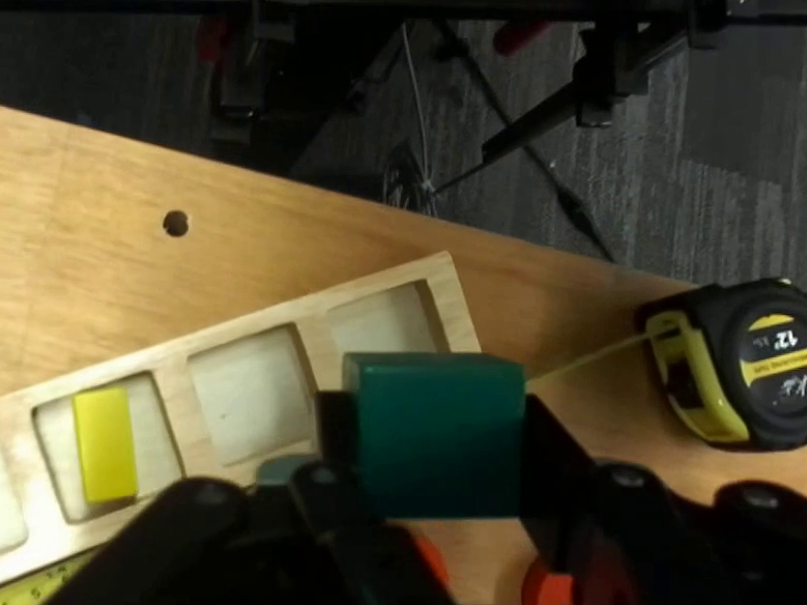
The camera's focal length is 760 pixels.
1. Is the yellow square block at (105, 445) narrower than a width of 0.03 meters?
yes
2. Should the pale rectangular wooden board at (185, 412) be slid right or left to be centred horizontally, assuming the camera doesn't move?
right
